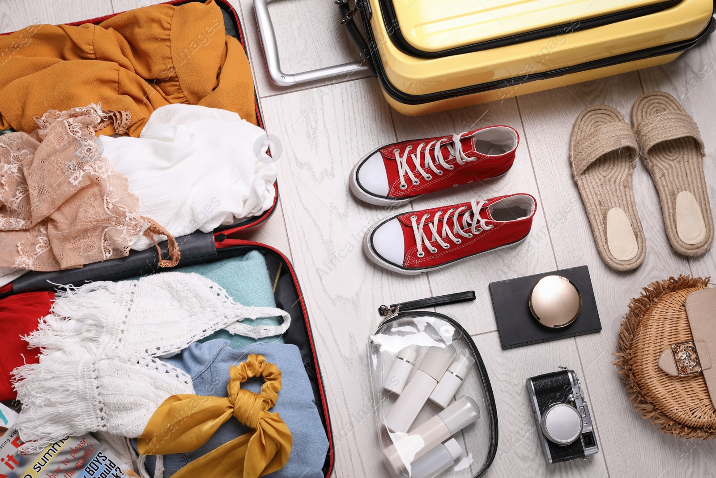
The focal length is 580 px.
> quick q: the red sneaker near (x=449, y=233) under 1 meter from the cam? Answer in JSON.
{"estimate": true}
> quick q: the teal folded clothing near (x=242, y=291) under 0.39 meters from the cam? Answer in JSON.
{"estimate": false}
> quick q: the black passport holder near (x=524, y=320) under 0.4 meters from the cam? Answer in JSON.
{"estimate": false}
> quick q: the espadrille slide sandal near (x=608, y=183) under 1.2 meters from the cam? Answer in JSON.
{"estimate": true}
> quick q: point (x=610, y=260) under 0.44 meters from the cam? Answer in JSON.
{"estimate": false}
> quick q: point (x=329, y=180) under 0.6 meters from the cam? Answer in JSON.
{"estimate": false}
